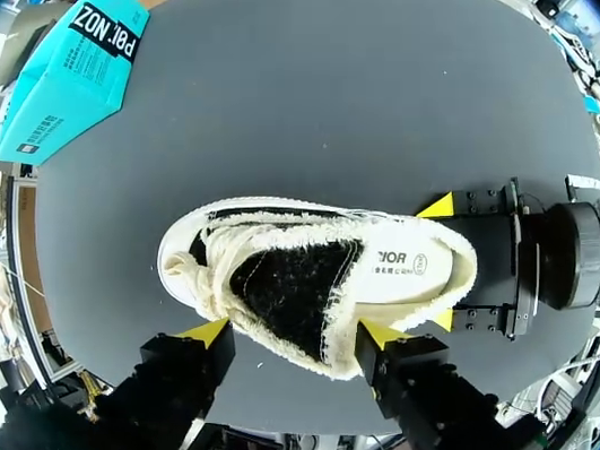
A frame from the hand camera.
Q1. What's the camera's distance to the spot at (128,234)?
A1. The spot at (128,234) appears at a camera distance of 9.3 in.

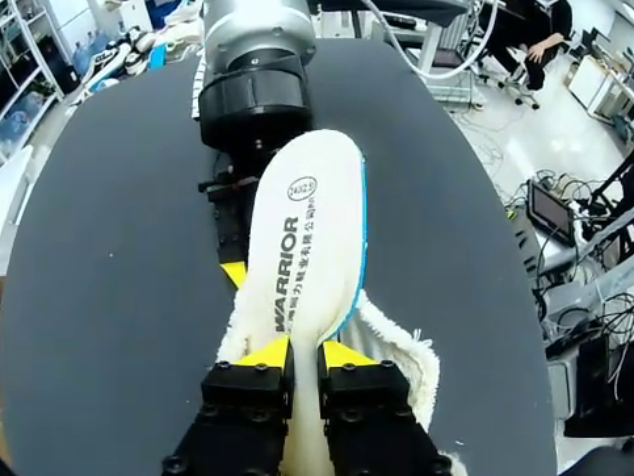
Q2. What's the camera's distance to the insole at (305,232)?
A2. The insole at (305,232) appears at a camera distance of 4.6 in.

